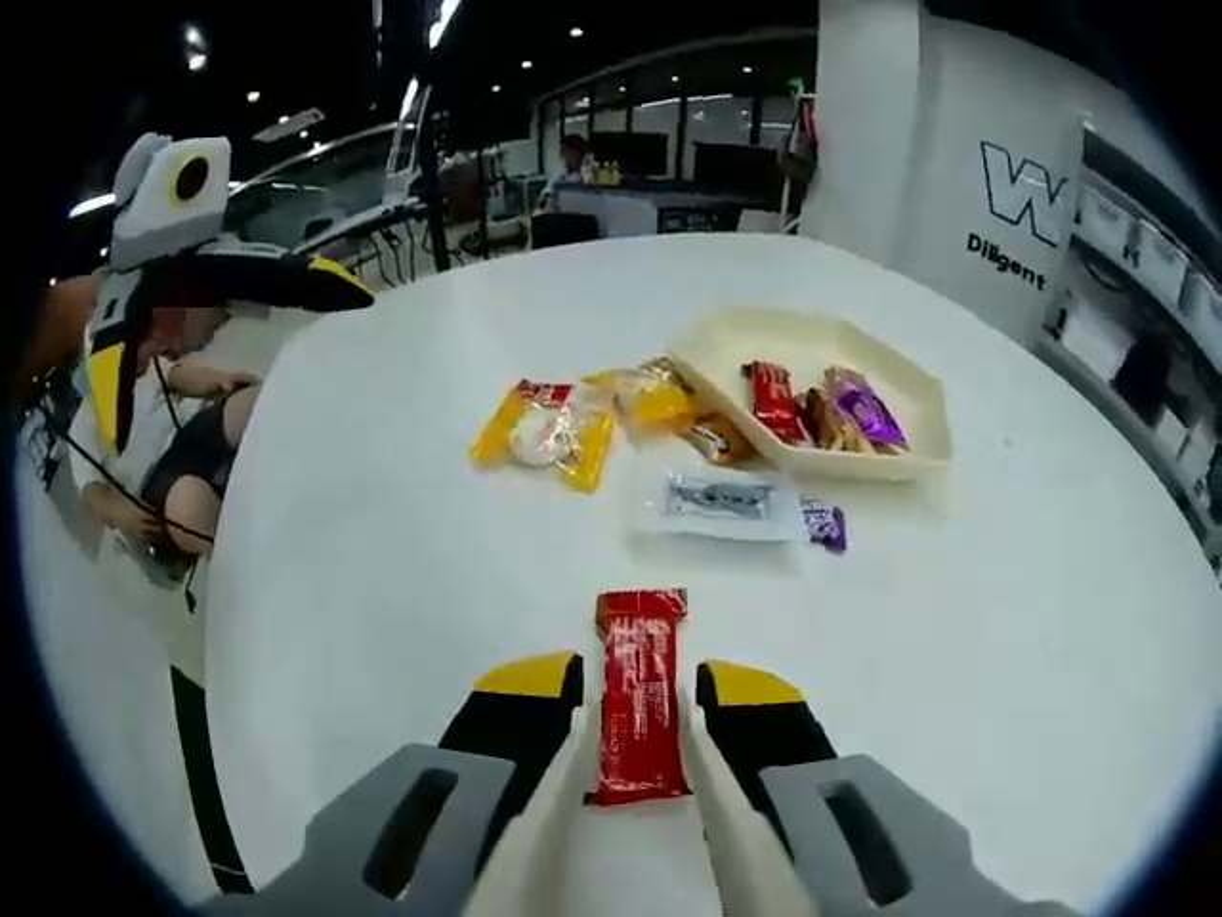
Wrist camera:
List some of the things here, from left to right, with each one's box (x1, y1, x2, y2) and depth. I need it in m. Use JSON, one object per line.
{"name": "yellow snack packet", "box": [470, 380, 615, 493], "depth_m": 0.221}
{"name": "yellow snack packet", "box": [586, 357, 695, 437], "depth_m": 0.238}
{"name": "red snack packet", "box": [588, 590, 689, 806], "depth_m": 0.109}
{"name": "clear white plastic packet", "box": [634, 468, 806, 543], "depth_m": 0.189}
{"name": "cream octagonal tray", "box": [668, 308, 953, 481], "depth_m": 0.295}
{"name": "brown snack packet", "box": [682, 413, 756, 466], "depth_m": 0.228}
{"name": "red snack packet", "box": [743, 361, 808, 445], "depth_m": 0.239}
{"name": "purple candy wrapper", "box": [800, 499, 848, 552], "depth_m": 0.188}
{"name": "brown snack packet", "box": [800, 388, 874, 455], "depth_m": 0.219}
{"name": "purple candy wrapper", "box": [827, 367, 907, 449], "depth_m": 0.256}

